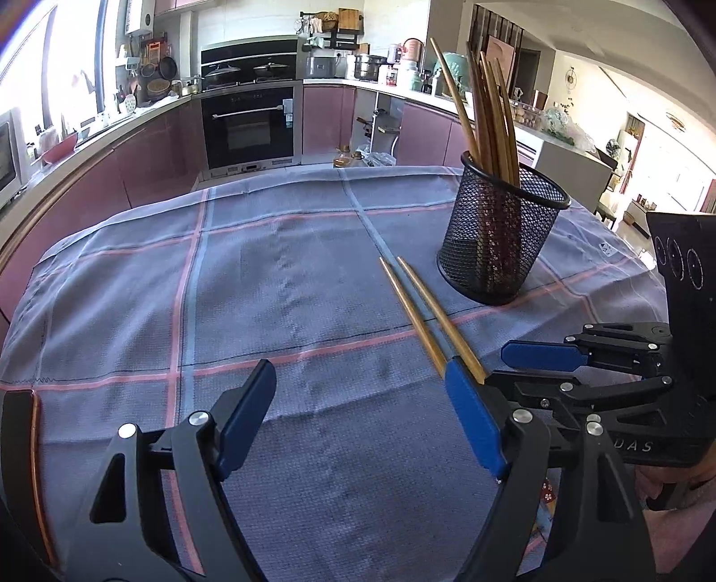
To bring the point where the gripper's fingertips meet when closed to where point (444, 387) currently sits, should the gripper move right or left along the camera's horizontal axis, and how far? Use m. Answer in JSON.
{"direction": "right", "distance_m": 0.048}

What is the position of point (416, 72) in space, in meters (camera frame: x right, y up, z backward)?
(0.303, 1.178, -1.130)

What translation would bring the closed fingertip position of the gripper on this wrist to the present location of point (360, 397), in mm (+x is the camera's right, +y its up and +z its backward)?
(0, -23, -8)

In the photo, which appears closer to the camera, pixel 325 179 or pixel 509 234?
pixel 509 234

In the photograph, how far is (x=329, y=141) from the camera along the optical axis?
2104 millimetres

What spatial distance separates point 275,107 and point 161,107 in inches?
39.47

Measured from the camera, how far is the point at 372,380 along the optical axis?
0.147 metres

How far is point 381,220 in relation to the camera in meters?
0.264

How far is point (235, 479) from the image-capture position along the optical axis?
97 millimetres

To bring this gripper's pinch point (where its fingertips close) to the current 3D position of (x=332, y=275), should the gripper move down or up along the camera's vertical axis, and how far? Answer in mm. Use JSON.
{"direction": "up", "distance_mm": 45}

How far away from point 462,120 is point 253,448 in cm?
24.9

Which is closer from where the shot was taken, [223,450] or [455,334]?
[223,450]

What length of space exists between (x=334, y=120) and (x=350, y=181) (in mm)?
2104

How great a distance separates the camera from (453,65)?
1.117 metres

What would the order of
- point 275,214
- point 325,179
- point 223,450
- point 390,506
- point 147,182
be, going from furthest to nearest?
1. point 147,182
2. point 325,179
3. point 275,214
4. point 390,506
5. point 223,450

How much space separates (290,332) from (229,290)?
0.196 feet

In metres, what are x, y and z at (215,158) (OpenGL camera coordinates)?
(-1.188, 1.069, -1.836)

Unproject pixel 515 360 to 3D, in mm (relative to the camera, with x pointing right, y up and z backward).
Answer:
(99, -46, -153)

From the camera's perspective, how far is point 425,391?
0.143m

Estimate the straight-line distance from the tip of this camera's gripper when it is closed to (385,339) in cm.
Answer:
4.0

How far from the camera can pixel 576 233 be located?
1.010 feet

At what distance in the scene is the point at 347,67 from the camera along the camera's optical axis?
1770 millimetres

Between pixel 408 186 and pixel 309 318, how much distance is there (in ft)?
0.742

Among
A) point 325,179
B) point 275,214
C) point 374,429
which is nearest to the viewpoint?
point 374,429

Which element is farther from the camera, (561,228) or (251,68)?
(251,68)

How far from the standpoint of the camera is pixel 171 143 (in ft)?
3.935

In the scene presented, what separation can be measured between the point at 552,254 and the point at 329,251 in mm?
248
